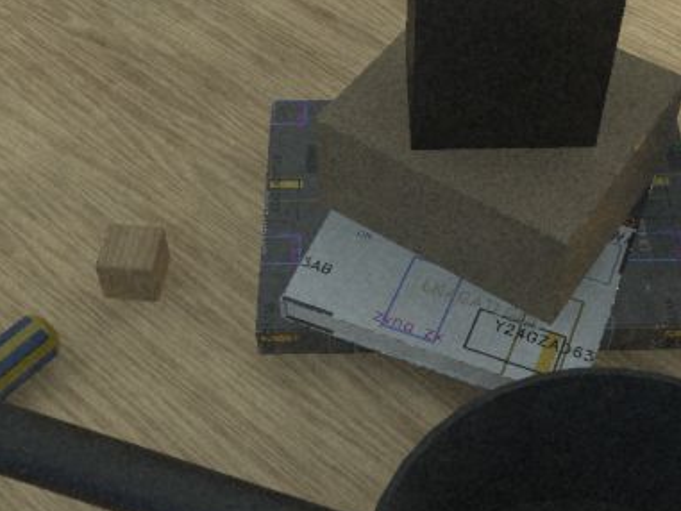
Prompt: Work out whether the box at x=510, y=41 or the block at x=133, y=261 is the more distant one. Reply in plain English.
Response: The block is the farther one.

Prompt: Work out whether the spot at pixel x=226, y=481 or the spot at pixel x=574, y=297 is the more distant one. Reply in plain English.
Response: The spot at pixel x=574, y=297 is the farther one.

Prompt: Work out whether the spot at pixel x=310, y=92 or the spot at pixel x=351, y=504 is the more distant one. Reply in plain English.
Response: The spot at pixel x=310, y=92 is the farther one.

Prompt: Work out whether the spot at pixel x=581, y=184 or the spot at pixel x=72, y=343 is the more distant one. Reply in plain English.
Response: The spot at pixel x=72, y=343 is the farther one.

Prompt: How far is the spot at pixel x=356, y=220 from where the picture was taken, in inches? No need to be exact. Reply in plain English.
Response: Estimated at 20 inches.

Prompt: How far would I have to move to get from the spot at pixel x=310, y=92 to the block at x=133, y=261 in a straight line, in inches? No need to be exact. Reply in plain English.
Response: My estimate is 6 inches.

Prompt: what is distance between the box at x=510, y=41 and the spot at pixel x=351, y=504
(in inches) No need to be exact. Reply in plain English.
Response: approx 8 inches

